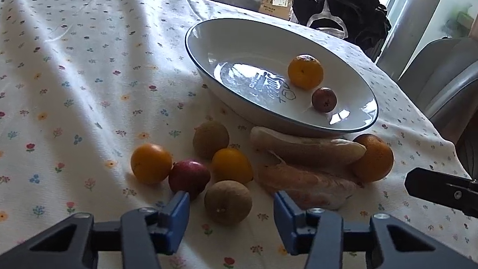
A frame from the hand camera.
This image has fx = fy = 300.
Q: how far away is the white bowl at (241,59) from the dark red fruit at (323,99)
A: Around 10.5 cm
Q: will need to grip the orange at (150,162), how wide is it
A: Around 2.6 cm
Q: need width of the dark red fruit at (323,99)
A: Around 2.7 cm
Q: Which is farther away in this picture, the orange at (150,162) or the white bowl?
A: The white bowl
